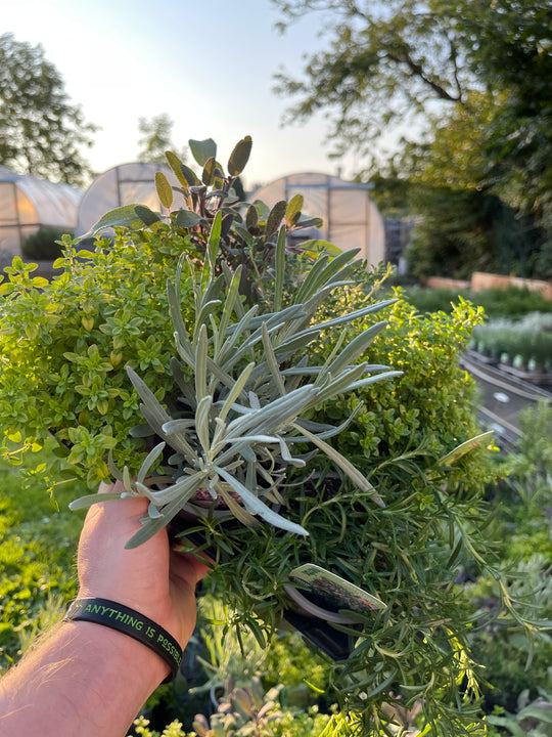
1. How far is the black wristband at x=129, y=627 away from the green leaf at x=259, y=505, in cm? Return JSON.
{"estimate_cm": 13.8}
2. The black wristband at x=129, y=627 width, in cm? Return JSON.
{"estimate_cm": 1.4}
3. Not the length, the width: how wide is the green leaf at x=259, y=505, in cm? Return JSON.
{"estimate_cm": 0.7}
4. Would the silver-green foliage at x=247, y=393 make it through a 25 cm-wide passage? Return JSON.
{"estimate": true}
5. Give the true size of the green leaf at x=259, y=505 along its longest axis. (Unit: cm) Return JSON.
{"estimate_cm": 5.4}
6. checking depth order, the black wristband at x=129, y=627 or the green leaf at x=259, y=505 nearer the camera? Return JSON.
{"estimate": "green leaf"}
